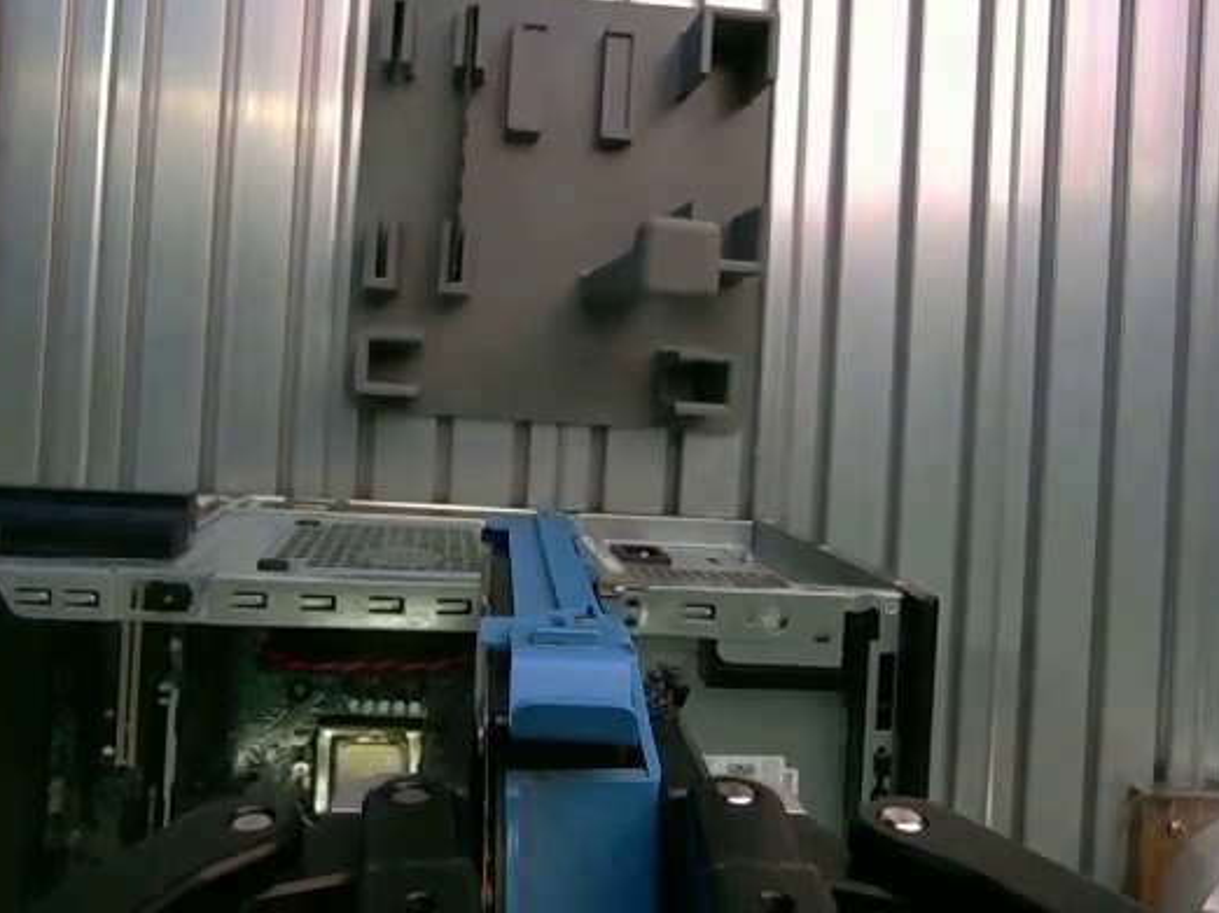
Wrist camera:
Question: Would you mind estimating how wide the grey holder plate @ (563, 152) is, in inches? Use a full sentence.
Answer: The grey holder plate @ (563, 152) is roughly 7.8 inches across.

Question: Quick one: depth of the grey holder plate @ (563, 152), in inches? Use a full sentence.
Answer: The grey holder plate @ (563, 152) has a depth from the camera of 18.4 inches.

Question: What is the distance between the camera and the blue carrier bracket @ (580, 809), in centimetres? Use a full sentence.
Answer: In camera coordinates, the blue carrier bracket @ (580, 809) has a depth of 12.1 centimetres.

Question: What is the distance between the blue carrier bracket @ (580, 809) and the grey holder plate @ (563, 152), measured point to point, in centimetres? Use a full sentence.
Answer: The segment joining the blue carrier bracket @ (580, 809) and the grey holder plate @ (563, 152) has a length of 38.5 centimetres.

